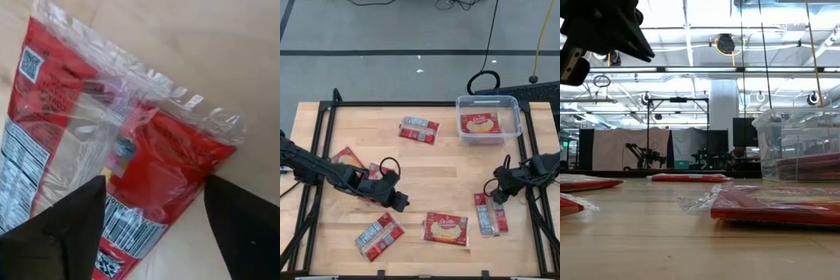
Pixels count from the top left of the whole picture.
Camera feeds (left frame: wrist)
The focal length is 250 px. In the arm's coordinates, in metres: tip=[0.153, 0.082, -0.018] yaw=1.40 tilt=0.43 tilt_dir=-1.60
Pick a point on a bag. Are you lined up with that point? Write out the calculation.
Bag: at (106, 148)
Where the gripper would land: (154, 184)
Offset right in the picture ≈ -0.015 m
Offset up in the picture ≈ 0.021 m
Picture right, in the arm's axes = (cos(yaw), sin(yaw)) = (cos(1.40), sin(1.40)) = (0.170, 0.985)
Picture up, in the arm's axes = (-sin(yaw), cos(yaw)) = (-0.985, 0.170)
Move = offset right * picture right + offset up * picture up = -0.015 * (0.170, 0.985) + 0.021 * (-0.985, 0.170) = (-0.023, -0.011) m
New position = tip + move = (0.153, 0.082) + (-0.023, -0.011) = (0.130, 0.071) m
Length of the move = sqrt((-0.023)^2 + (-0.011)^2) = 0.025 m
Lined up (within 0.02 m)? 0.025 >= 0.02, so no
